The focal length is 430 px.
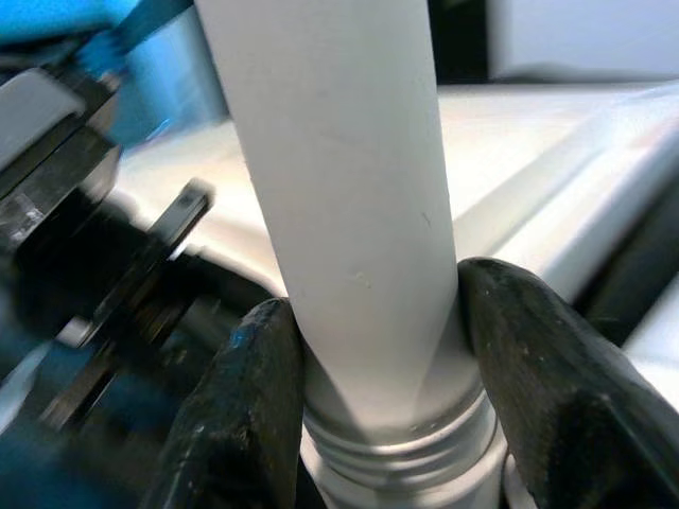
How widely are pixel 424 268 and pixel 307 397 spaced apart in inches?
1.58

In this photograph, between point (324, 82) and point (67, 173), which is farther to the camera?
point (67, 173)

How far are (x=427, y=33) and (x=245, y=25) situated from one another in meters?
0.029

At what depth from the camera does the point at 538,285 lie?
0.077m

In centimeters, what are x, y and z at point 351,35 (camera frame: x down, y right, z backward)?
(-3.1, 0.2, -6.3)

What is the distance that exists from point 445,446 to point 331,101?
70mm

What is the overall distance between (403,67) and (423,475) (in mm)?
79

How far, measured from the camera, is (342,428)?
0.294 feet

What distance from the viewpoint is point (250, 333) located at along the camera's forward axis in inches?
3.15

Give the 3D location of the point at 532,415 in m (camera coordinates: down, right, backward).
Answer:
(0.024, 0.028, -0.063)

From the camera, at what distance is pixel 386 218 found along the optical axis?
73 mm

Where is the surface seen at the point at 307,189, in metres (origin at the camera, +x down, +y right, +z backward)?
(-0.010, -0.006, -0.072)

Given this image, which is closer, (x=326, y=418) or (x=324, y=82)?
(x=324, y=82)

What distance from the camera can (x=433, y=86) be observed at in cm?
7.2

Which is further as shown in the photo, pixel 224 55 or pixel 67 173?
pixel 67 173

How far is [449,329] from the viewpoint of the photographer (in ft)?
0.279

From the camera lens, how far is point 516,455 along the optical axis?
0.238 ft

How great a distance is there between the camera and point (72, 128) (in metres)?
0.102

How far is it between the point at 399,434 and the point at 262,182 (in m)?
0.056

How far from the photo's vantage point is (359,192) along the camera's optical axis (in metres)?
0.071
